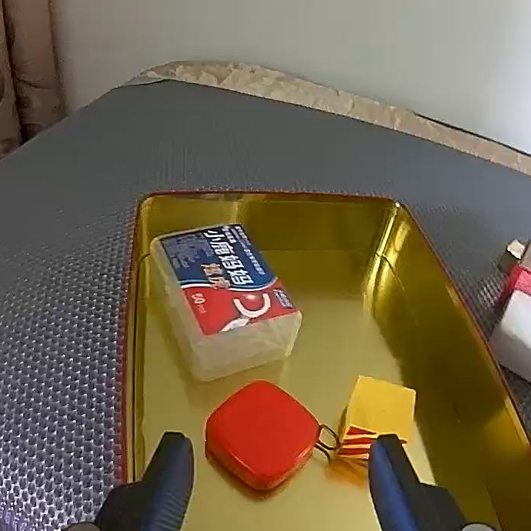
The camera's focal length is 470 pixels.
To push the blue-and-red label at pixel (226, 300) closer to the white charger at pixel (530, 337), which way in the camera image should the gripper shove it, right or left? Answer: right
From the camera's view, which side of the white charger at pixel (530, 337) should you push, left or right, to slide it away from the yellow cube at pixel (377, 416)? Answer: left
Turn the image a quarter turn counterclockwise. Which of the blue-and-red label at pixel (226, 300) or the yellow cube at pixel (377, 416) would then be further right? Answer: the yellow cube
